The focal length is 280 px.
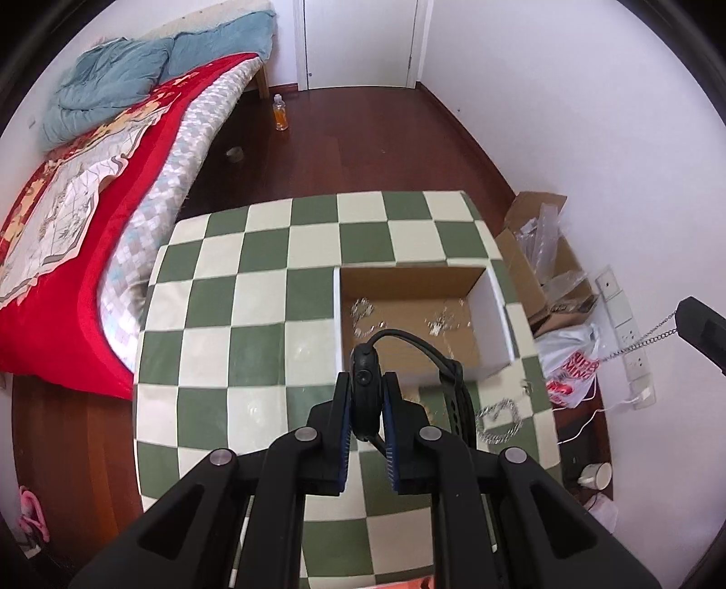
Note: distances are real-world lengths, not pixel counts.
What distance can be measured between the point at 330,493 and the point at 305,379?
25.5 centimetres

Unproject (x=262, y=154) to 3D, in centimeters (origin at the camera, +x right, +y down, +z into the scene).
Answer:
(-53.2, -79.2, 121.9)

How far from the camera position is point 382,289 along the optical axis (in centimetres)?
34.1

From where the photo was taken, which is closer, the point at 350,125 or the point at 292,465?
the point at 292,465

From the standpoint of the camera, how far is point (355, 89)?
1692 mm

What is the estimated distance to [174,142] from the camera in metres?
0.535

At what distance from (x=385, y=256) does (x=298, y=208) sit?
0.171m

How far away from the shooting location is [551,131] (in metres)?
0.710

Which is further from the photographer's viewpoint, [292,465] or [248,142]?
[248,142]

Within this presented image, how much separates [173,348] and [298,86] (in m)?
2.254

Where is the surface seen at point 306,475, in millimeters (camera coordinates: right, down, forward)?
(-17, 47, 67)

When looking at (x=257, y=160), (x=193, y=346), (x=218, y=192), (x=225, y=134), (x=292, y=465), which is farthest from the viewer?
(x=225, y=134)

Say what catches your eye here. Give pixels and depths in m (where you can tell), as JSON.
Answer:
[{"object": "red bed", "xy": [90, 227]}, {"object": "white plastic bag", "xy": [567, 363], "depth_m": 0.620}, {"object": "black smartwatch", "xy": [365, 385], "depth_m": 0.103}, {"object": "brown carton", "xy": [540, 267], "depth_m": 0.823}, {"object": "orange bottle", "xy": [282, 113], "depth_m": 1.253}, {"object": "open cardboard box", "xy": [409, 313], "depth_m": 0.356}]

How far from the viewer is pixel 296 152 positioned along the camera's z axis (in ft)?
4.032

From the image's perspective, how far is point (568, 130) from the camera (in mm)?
625

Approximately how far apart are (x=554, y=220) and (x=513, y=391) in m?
0.761

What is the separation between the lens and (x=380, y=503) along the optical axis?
0.252m

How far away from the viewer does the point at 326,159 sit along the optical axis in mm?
1203
